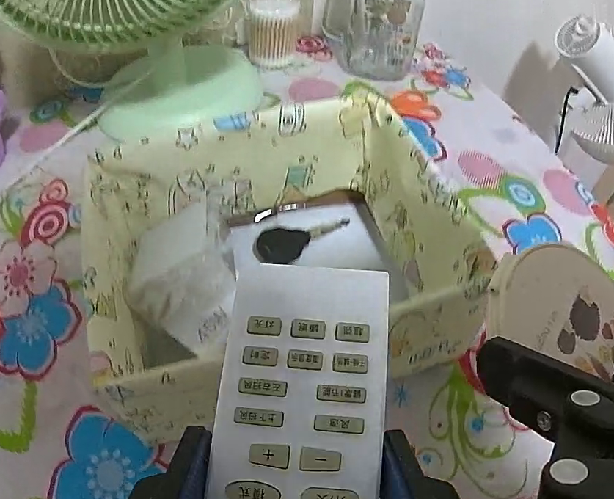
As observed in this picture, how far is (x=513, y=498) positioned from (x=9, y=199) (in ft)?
1.565

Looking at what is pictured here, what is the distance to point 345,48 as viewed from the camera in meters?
0.482

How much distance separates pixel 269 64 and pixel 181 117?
0.149 m

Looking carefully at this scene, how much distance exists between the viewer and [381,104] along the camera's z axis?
0.288 m

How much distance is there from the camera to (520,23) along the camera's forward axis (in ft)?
2.261

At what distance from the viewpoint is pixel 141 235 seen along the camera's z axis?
0.291 metres

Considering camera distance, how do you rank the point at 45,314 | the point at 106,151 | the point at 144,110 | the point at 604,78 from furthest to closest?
the point at 604,78 > the point at 144,110 > the point at 45,314 > the point at 106,151

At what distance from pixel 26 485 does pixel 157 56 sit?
0.377 m

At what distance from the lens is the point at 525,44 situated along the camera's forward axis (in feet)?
2.413

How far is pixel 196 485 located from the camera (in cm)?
8.9

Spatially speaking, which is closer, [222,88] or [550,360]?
[550,360]

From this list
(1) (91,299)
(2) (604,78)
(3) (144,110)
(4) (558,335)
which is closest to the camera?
(4) (558,335)

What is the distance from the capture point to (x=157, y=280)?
0.228m

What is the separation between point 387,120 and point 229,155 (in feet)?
0.341

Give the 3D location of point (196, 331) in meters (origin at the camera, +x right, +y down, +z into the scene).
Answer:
(-0.063, 0.046, 0.247)

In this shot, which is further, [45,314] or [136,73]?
[136,73]

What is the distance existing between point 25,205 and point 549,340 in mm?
407

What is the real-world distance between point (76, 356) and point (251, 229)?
6.10 inches

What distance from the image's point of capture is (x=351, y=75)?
1.630 feet

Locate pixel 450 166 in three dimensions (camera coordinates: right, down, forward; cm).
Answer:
(13.4, -8.1, 40.8)

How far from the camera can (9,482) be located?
0.211 metres

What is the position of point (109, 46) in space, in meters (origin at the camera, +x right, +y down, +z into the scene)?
(-0.147, -0.162, 0.299)

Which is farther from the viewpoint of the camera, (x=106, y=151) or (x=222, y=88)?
(x=222, y=88)
